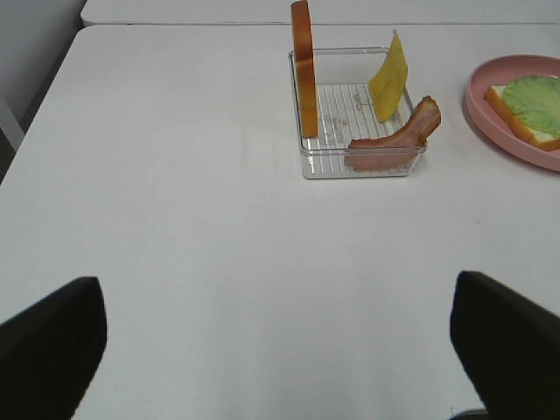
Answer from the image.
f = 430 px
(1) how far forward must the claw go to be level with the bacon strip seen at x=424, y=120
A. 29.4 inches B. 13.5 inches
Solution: B
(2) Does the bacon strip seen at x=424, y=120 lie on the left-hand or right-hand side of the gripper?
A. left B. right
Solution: B
